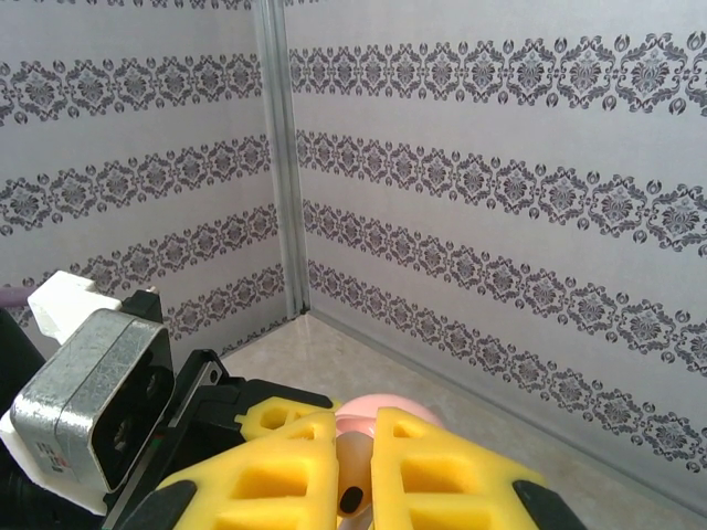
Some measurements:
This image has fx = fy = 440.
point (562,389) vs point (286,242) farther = point (286,242)
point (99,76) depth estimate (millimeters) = 592
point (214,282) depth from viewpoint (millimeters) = 828
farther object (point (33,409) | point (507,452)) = point (507,452)
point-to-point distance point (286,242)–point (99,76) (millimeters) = 435
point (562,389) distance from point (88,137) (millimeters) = 754
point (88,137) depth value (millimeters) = 606
